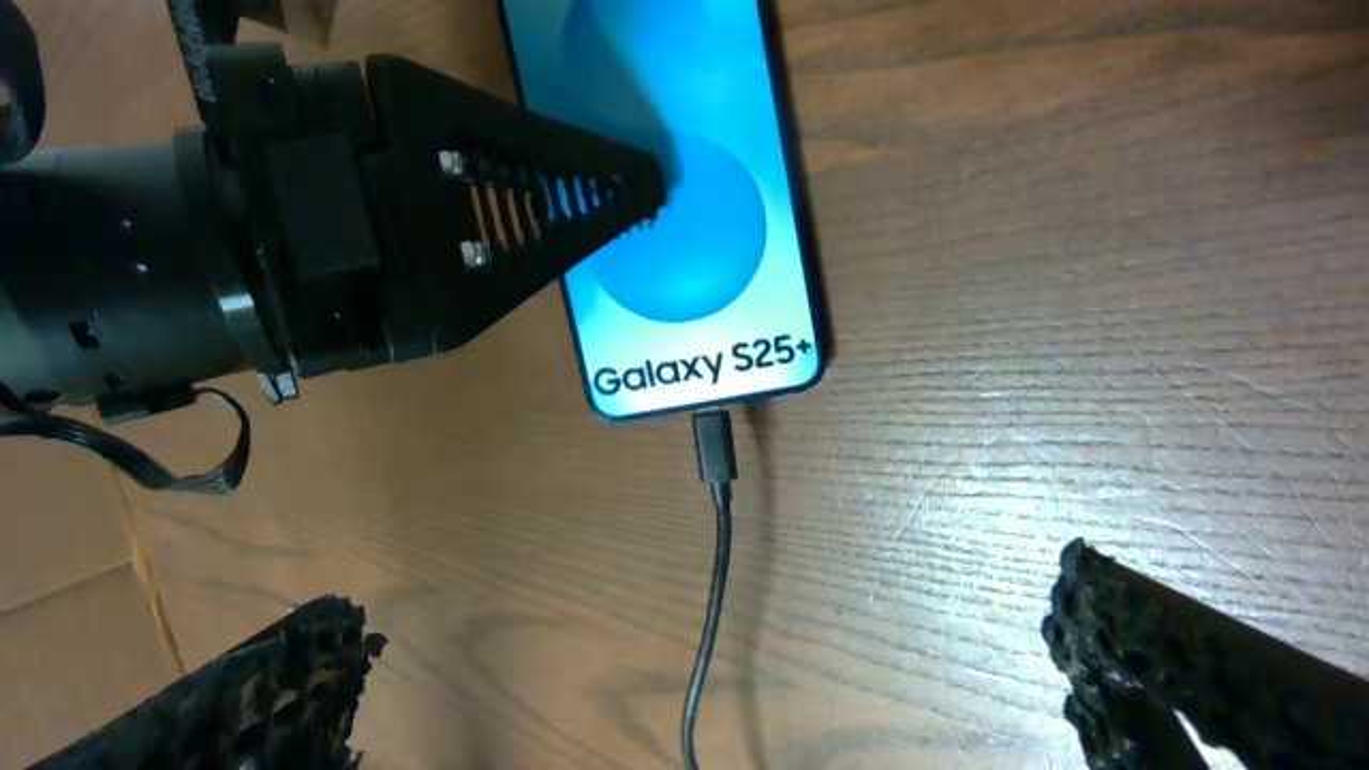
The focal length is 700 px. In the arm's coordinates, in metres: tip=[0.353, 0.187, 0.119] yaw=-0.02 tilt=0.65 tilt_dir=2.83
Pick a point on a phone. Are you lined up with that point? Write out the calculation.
Phone: pixel (653, 71)
Spot straight below the gripper: (948, 413)
Offset right in the image ~ -0.088 m
Offset up in the image ~ 0.095 m
Image right, in the arm's axes = (cos(yaw), sin(yaw)) = (cos(-0.02), sin(-0.02)) = (1.000, -0.020)
Image up, in the arm's axes = (-sin(yaw), cos(yaw)) = (0.020, 1.000)
Move = offset right * image right + offset up * image up = -0.088 * (1.000, -0.020) + 0.095 * (0.020, 1.000) = (-0.086, 0.097) m
New position = tip + move = (0.353, 0.187) + (-0.086, 0.097) = (0.267, 0.284) m
Distance to move = sqrt((-0.086)**2 + 0.097**2) = 0.130 m
Lined up (within 0.02 m)? 0.130 >= 0.02, so no
